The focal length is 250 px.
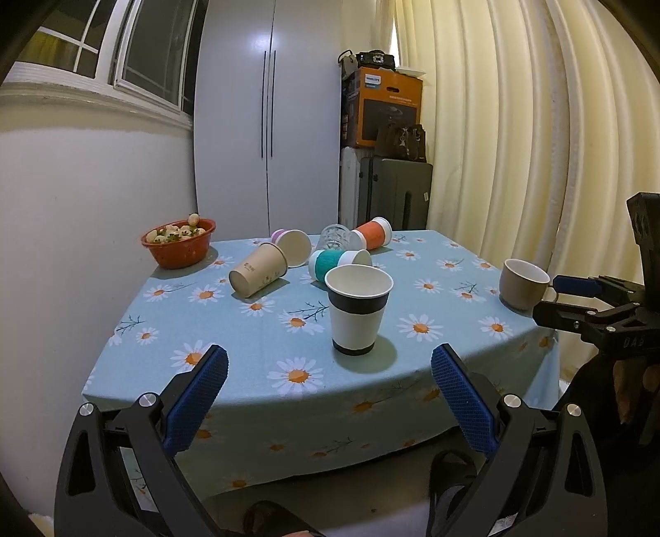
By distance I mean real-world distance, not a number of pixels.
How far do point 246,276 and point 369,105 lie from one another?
1389 millimetres

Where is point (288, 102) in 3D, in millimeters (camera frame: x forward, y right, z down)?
(1374, -277, -1137)

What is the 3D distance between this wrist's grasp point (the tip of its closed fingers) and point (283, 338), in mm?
203

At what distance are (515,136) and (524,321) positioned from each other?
893 mm

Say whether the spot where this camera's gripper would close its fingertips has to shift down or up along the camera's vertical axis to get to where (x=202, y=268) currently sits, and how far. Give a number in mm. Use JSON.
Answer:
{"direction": "up", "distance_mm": 53}

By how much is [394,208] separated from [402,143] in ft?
1.231

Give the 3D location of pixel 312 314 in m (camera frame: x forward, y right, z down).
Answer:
(0.369, -0.027, 0.054)

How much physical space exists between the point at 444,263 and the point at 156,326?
1.895 ft

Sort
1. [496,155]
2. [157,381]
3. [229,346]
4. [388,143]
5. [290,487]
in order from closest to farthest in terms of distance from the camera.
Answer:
1. [157,381]
2. [229,346]
3. [290,487]
4. [496,155]
5. [388,143]

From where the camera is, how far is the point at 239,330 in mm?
326

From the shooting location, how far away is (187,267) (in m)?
0.493

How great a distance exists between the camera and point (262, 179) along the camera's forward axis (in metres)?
1.573

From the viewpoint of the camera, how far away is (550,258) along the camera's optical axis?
0.717 m

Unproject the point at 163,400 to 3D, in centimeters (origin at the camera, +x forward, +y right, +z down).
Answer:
(6.5, -5.7, 4.2)

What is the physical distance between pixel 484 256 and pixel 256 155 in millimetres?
1468

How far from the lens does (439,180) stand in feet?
4.188

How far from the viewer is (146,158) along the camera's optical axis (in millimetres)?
793

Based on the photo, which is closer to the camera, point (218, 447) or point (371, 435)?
point (218, 447)

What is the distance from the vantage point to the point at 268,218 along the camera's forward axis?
170.1cm

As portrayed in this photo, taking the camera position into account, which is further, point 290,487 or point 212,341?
point 290,487

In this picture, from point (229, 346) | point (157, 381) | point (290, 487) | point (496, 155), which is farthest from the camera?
point (496, 155)

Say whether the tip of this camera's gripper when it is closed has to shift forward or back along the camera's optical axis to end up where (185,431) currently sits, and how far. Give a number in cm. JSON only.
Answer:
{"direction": "back", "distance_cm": 6.6}

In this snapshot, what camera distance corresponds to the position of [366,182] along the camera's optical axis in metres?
1.416

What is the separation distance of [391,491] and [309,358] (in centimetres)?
45.4

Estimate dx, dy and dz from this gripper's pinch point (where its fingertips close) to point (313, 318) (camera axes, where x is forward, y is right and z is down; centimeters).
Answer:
(22.9, -2.5, 2.4)

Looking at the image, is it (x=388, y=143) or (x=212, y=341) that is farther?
(x=388, y=143)

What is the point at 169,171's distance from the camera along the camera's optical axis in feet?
3.514
